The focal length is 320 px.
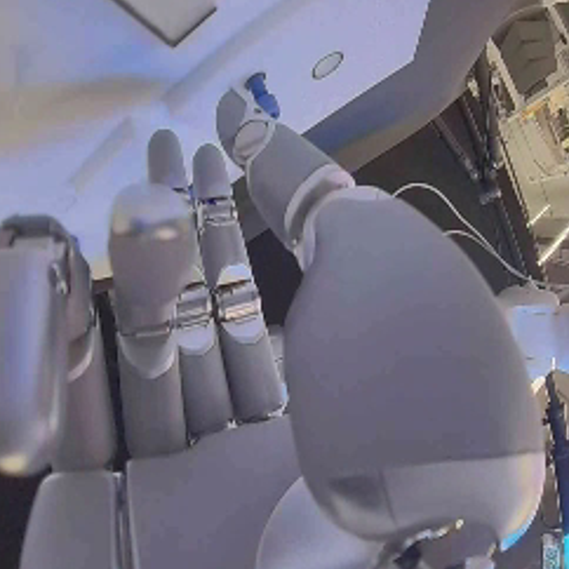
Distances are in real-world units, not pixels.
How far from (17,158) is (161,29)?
0.087 m

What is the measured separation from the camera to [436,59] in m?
0.280

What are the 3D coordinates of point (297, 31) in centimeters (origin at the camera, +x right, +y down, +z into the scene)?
(0.6, -9.8, 13.4)

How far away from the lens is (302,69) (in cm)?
17.0

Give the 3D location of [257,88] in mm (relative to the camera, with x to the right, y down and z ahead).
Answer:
(-14, -79, 147)

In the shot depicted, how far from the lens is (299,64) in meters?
0.164

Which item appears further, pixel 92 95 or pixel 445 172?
pixel 445 172

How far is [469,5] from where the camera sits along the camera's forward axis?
0.637 ft

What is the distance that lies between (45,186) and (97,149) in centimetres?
3.4

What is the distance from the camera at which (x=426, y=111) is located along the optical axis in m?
0.506

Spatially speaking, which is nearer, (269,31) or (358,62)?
(269,31)

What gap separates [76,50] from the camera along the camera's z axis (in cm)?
8.1

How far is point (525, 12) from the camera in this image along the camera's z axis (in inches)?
51.49

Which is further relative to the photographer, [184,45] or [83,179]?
[83,179]

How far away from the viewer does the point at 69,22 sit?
0.070 meters

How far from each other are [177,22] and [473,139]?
81.5 centimetres

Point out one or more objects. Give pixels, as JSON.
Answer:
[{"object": "peg", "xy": [259, 95]}]

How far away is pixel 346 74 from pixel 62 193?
19.9cm
